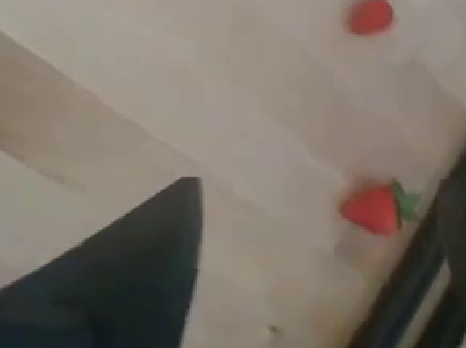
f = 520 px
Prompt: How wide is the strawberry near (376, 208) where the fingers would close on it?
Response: Best guess: 4.4 cm.

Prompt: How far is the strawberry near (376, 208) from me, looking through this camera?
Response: Around 33.6 cm.

